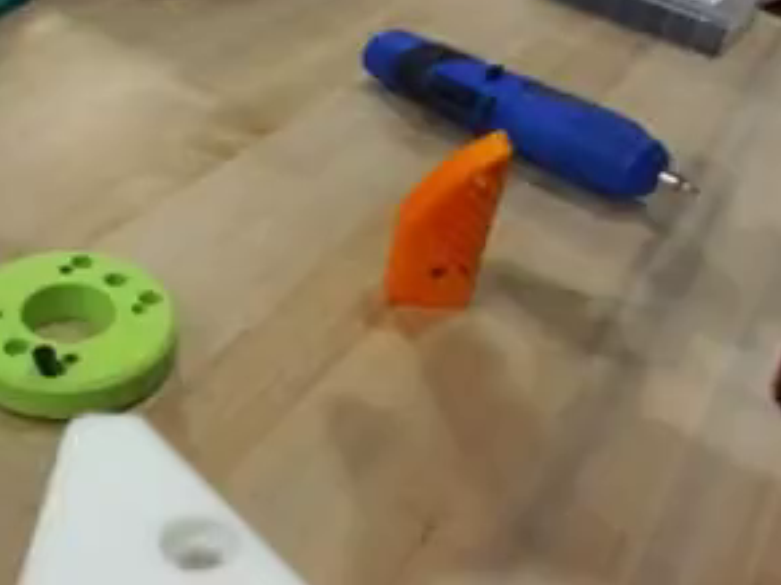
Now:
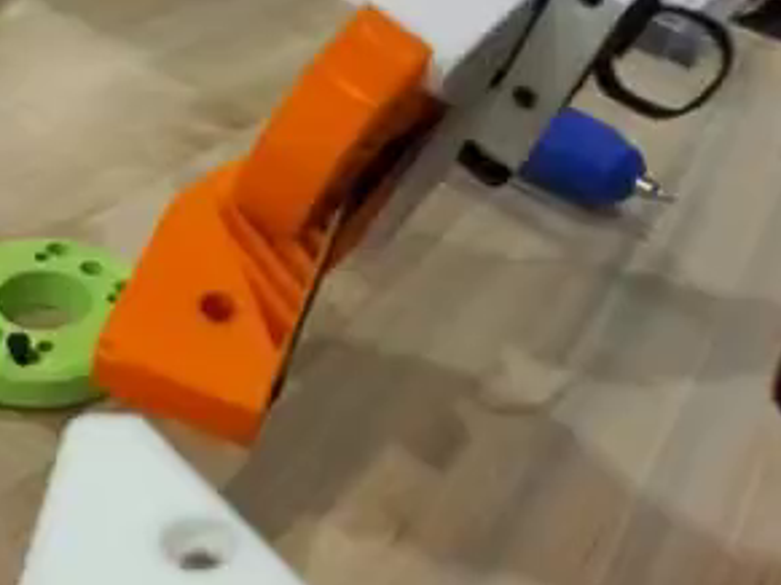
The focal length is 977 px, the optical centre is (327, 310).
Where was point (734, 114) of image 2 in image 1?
[762, 103]
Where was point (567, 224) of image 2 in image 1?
[590, 221]
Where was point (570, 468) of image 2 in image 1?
[595, 466]
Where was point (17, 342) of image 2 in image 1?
[43, 354]
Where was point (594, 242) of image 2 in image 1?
[617, 239]
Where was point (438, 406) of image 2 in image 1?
[461, 407]
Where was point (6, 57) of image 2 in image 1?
[30, 74]
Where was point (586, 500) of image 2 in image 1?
[611, 498]
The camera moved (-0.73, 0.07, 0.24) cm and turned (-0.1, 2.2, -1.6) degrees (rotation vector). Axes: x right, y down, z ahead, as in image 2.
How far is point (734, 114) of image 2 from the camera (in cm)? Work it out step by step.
Match in image 1: (762, 103)
Lens distortion: small
With the camera's turn undone = (762, 103) rotated by (0.1, -2.2, 1.6) degrees = (723, 116)
Parallax in x = 723 - 734 = -11 px
Pixels from centre = 723 - 327 = 396 px
Depth = (focal length * move right - pixels from centre * move ahead) / parallax = (977 * (-0.73) - 396 * 0.24) / (-11) = (-713.21 - 95.04) / (-11) = -808.25 / (-11) = 73.5 cm
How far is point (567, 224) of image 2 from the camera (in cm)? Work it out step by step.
Match in image 1: (590, 221)
Lens distortion: small
With the camera's turn undone = (590, 221) rotated by (0.1, -2.2, 1.6) degrees = (553, 227)
Parallax in x = 553 - 567 = -14 px
Pixels from centre = 553 - 327 = 226 px
Depth = (focal length * move right - pixels from centre * move ahead) / parallax = (977 * (-0.73) - 226 * 0.24) / (-14) = (-713.21 - 54.24) / (-14) = -767.45 / (-14) = 54.8 cm
